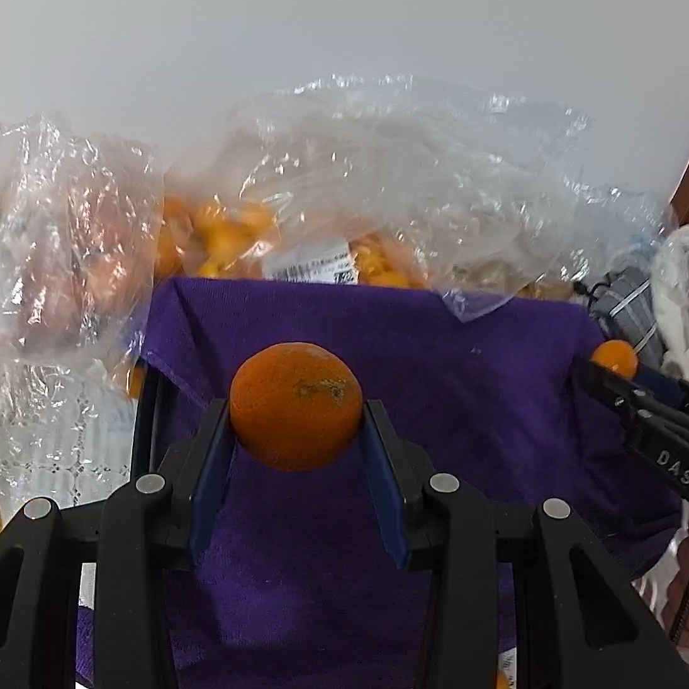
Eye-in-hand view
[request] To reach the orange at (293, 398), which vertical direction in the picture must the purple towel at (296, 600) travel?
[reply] up
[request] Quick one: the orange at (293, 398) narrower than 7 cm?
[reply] yes
